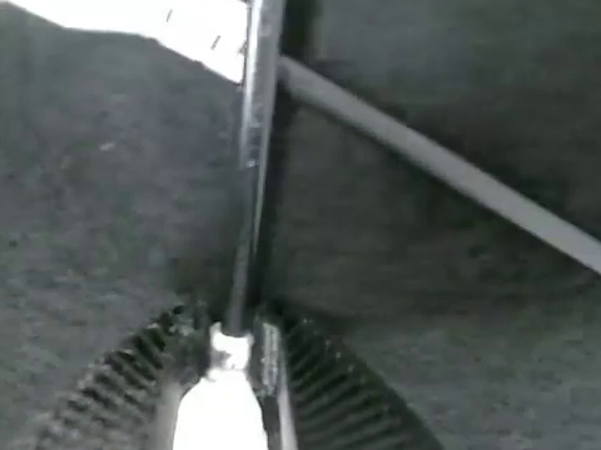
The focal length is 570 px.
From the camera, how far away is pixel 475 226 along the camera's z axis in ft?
0.344

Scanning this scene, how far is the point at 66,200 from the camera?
0.097 metres

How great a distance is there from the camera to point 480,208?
0.103 meters

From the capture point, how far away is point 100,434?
0.086 m

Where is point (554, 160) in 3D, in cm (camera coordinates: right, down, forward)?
(4.2, -1.1, 9.8)

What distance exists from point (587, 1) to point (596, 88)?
0.54 inches

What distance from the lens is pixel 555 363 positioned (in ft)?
0.410

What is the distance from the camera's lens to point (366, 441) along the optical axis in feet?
0.290

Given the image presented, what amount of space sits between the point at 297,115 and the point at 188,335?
1.79 inches

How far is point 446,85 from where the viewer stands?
90 millimetres

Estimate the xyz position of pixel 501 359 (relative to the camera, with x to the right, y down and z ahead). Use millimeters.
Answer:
(42, 29, 124)

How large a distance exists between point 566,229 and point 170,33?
0.075m

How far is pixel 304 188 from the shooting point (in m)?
0.099

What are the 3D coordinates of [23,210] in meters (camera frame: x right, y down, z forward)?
(-0.049, -0.003, 0.098)

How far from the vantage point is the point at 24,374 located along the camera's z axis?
120 millimetres

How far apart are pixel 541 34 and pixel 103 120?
0.222 ft

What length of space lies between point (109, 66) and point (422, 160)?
0.171ft

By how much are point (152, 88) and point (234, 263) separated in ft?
0.118
